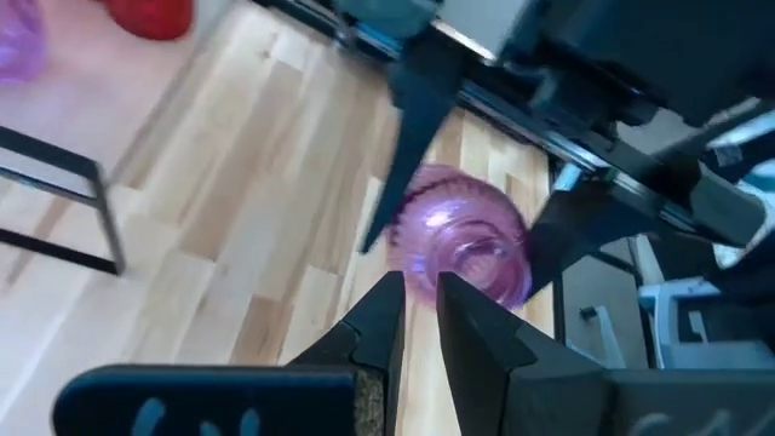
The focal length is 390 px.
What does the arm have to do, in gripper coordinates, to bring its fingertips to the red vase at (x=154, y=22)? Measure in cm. 17.9 left / 9.4 up / 21.2 forward
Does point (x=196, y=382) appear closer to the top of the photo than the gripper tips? no
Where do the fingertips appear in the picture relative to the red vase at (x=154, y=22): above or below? below
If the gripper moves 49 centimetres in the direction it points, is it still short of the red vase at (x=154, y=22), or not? no
